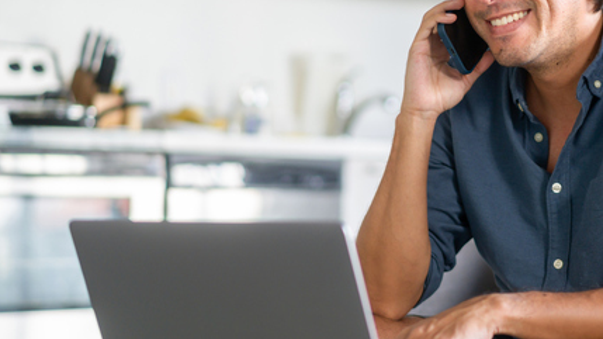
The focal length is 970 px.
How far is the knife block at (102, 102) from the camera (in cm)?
316.4
